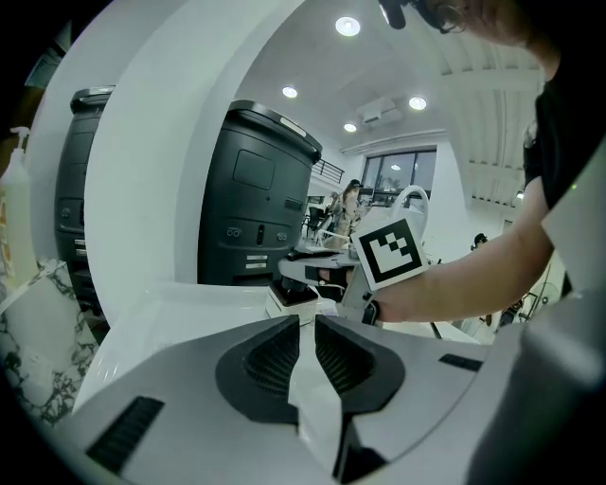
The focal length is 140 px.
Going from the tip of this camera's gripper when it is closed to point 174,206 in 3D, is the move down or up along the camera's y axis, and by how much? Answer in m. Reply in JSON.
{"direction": "up", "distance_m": 0.122}

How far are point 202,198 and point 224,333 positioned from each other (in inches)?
17.78

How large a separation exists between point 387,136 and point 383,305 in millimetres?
6907

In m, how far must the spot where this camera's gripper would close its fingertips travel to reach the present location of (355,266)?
0.07

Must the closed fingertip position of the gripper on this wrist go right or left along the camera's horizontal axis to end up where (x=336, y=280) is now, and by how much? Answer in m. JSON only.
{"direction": "right", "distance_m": 0.030}

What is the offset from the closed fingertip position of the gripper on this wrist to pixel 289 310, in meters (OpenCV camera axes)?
(-0.034, 0.051, 0.108)

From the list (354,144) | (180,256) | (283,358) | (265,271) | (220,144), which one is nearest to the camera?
(283,358)

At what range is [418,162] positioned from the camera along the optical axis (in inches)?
170.15

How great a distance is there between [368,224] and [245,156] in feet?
3.23

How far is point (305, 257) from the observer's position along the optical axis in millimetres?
212

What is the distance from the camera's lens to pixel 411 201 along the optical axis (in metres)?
4.71

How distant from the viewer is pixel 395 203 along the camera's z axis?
0.29 m

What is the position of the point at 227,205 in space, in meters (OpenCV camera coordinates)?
(-0.286, -0.148, 0.480)

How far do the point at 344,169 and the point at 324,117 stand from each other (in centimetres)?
283.6

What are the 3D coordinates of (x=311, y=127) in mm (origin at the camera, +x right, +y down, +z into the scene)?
(286, -5239, 5322)

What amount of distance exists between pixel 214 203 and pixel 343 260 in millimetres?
494

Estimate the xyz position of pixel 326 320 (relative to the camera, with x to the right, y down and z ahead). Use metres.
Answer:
(0.015, 0.055, 0.097)

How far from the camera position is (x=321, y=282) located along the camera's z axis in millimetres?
177

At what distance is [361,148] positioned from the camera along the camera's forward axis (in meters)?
5.82

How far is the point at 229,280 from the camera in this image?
56.1cm

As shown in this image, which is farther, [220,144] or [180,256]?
[220,144]

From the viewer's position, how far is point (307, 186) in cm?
71.2

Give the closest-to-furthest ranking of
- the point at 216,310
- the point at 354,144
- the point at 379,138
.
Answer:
the point at 216,310 < the point at 379,138 < the point at 354,144

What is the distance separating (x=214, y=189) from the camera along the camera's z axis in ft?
1.44

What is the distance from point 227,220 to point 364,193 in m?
7.28

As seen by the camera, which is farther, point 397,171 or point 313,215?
point 397,171

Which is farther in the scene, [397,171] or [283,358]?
[397,171]
